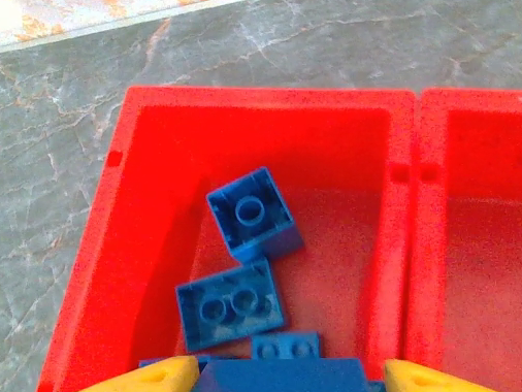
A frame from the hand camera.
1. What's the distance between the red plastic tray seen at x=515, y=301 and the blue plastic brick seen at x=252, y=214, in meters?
About 0.131 meters, straight-line.
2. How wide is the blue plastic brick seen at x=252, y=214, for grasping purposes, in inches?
roughly 1.2 inches
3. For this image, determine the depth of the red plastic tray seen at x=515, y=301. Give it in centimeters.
Around 19.0 centimeters.
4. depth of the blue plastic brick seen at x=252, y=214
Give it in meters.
It's about 0.188 meters away.
